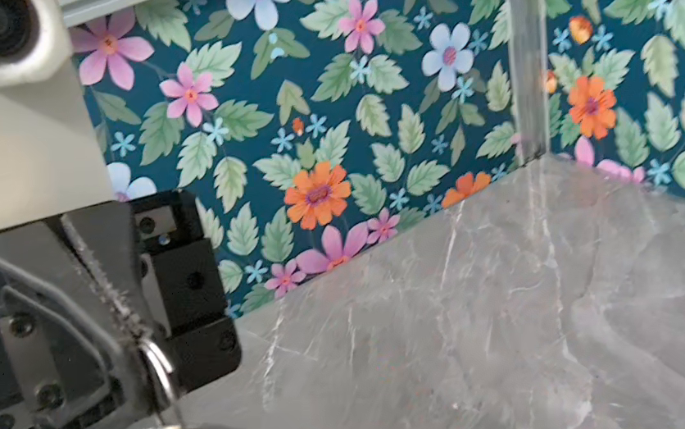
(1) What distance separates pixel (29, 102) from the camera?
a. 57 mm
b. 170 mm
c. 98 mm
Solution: b
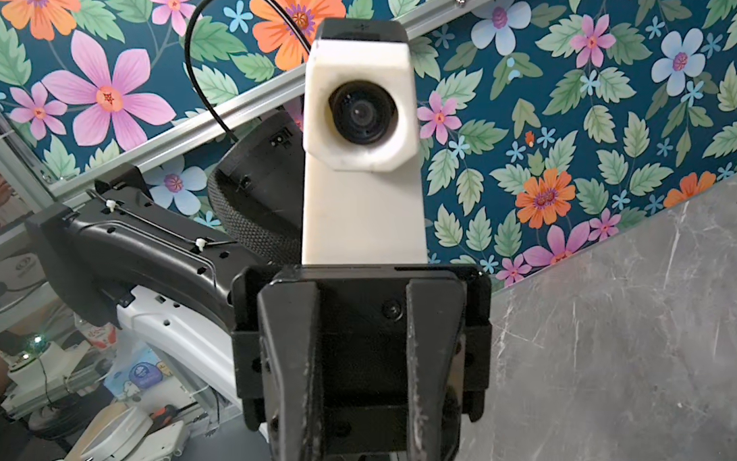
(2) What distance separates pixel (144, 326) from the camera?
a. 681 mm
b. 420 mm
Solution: b
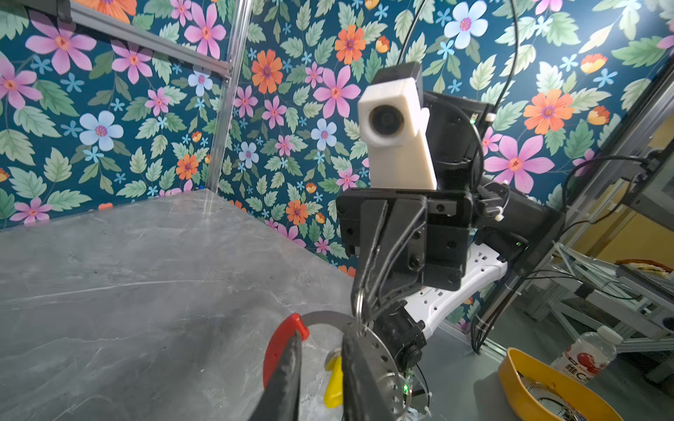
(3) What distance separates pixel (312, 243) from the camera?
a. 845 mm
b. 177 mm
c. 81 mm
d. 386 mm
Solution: a
